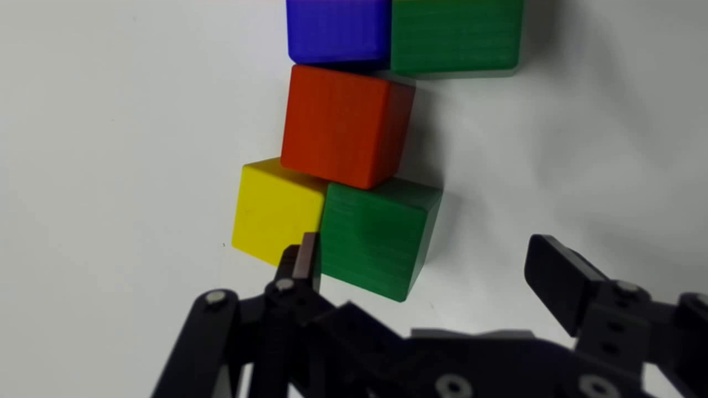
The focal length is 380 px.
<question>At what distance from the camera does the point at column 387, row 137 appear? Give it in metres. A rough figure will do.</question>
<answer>0.18 metres</answer>
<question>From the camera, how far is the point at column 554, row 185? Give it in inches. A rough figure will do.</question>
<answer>8 inches</answer>
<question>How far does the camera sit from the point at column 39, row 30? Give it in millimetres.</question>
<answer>310 millimetres</answer>
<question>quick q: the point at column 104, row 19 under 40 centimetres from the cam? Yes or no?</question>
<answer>yes</answer>
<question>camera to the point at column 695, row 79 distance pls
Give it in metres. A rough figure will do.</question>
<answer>0.16 metres</answer>
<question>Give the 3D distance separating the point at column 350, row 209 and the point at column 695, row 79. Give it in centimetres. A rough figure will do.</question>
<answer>16 centimetres</answer>
